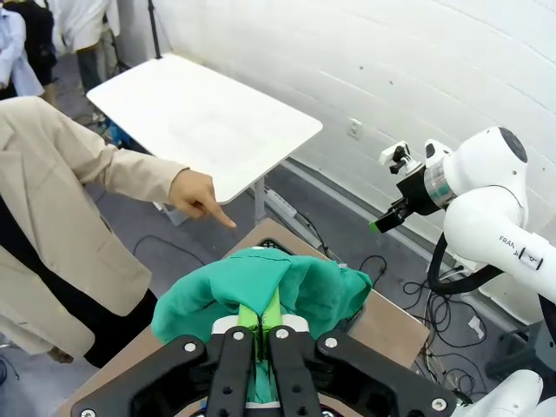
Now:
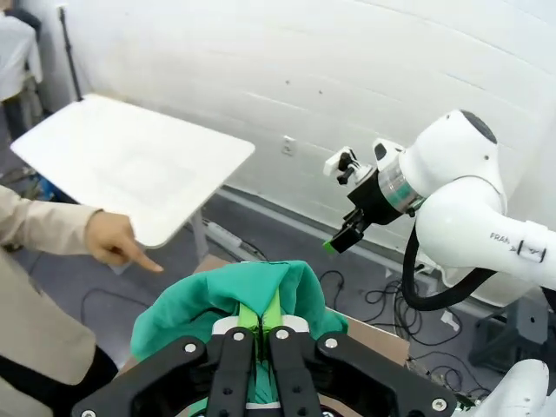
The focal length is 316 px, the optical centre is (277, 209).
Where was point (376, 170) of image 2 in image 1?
[424, 166]
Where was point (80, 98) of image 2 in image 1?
[159, 56]
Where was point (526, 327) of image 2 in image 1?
[544, 350]
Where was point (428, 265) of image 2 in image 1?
[466, 267]
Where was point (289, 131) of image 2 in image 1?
[357, 115]
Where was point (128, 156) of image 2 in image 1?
[202, 118]
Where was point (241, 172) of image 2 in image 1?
[306, 147]
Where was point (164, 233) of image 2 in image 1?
[229, 194]
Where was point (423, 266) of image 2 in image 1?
[462, 267]
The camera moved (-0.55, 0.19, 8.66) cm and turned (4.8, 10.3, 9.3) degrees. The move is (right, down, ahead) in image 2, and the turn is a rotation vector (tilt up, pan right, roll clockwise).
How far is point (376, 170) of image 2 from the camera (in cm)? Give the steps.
Match in image 1: (424, 166)
Lens distortion: too large to triangulate
Estimated depth ≈ 47.0 cm
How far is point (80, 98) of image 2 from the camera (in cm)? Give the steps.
Match in image 1: (159, 56)
Lens distortion: too large to triangulate
Estimated depth ≈ 151.1 cm
